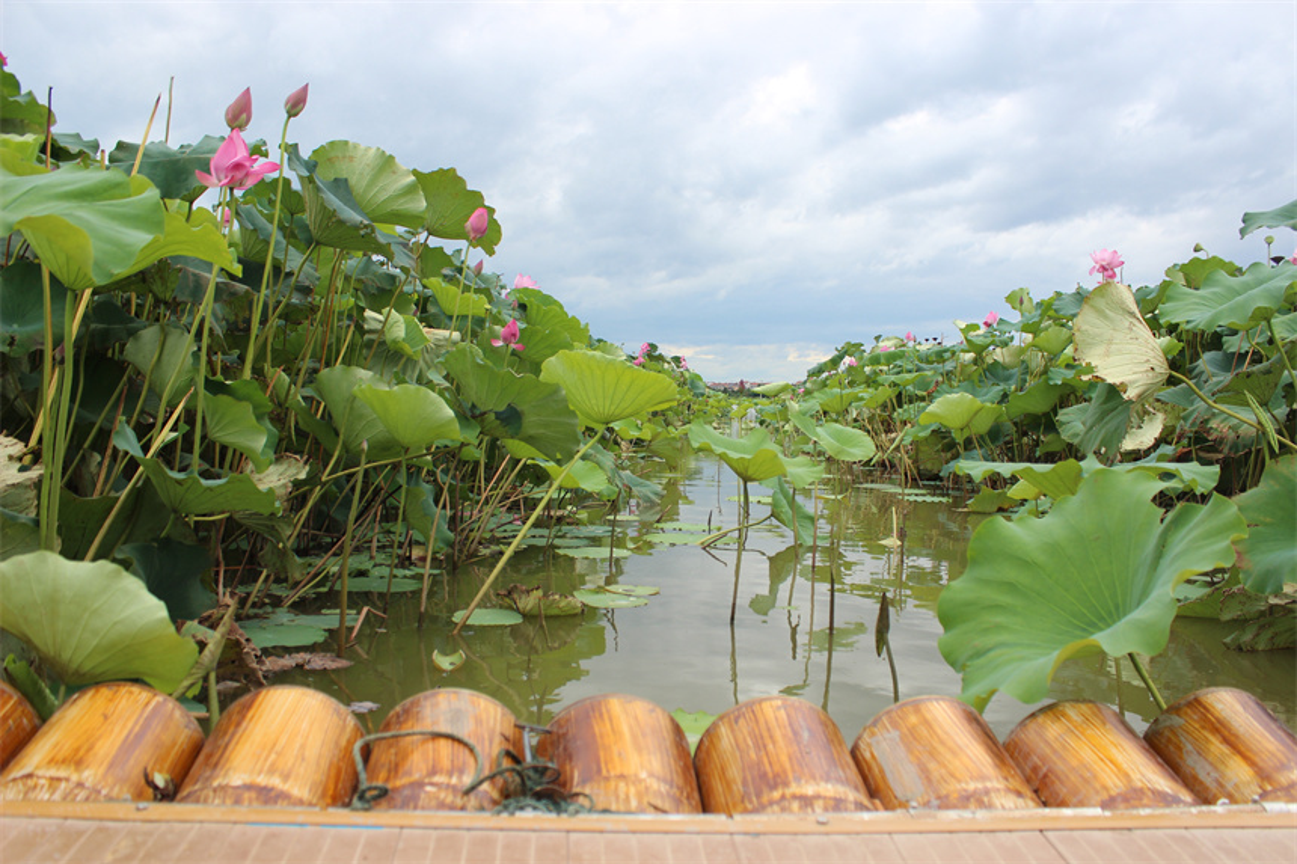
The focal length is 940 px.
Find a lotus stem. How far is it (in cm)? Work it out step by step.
Location: (522, 536)
Opposite edges: (451, 635), (593, 435)
Size in pixels = √((593 - 451)² + (635 - 435)²) = 245 px
Real size ≈ 47.9 cm
Distance = focal length · real size / size in pixels = 940 · 47.9 / 245 = 183.8 cm
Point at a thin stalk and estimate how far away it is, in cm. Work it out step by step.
Location: (269, 261)
Opposite edges: (245, 379), (290, 116)
Size in pixels = √((290 - 245)² + (379 - 116)²) = 267 px
Real size ≈ 45.2 cm
Distance = focal length · real size / size in pixels = 940 · 45.2 / 267 = 159.1 cm
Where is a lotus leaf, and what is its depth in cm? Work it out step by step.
Location: (1076, 584)
Opposite edges: (943, 653), (1229, 502)
Size in pixels = √((1229 - 943)² + (653 - 502)²) = 323 px
Real size ≈ 41.7 cm
Distance = focal length · real size / size in pixels = 940 · 41.7 / 323 = 121.4 cm
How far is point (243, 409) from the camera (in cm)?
142.5
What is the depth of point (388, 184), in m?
1.764
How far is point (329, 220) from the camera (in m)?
1.614
